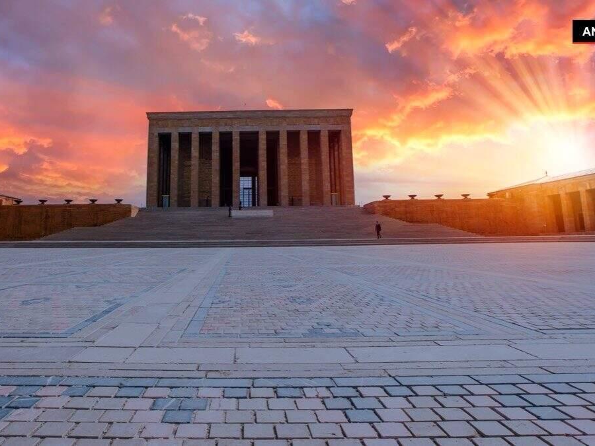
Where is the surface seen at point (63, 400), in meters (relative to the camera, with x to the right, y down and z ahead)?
(-1.41, 1.07, 1.89)

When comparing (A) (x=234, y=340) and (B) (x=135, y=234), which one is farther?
(B) (x=135, y=234)

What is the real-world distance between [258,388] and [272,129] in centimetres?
3891

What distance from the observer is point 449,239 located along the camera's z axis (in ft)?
72.1

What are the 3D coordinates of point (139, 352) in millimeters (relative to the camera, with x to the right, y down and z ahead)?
(-1323, 1076, 2671)

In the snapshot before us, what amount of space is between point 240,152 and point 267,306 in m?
42.6

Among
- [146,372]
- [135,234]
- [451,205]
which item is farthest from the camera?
[451,205]

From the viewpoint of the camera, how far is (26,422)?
1662 mm

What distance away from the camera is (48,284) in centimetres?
594

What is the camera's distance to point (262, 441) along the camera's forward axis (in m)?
1.63

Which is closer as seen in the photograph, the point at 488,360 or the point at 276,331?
the point at 488,360

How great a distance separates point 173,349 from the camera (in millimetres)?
2749

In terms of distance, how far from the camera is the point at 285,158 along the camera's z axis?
38527mm

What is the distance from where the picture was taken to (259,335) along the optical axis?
127 inches

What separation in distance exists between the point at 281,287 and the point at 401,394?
156 inches

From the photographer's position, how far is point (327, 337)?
3231mm

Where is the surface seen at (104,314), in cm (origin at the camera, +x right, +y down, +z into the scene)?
(-235, 111, 387)

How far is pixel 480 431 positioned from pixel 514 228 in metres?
38.5

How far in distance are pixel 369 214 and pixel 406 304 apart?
88.4ft

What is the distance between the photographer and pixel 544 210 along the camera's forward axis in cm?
4601

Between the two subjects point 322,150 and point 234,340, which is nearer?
point 234,340

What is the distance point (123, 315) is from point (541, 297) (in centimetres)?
581

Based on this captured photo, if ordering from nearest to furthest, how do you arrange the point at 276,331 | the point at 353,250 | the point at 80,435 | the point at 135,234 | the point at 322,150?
the point at 80,435 → the point at 276,331 → the point at 353,250 → the point at 135,234 → the point at 322,150
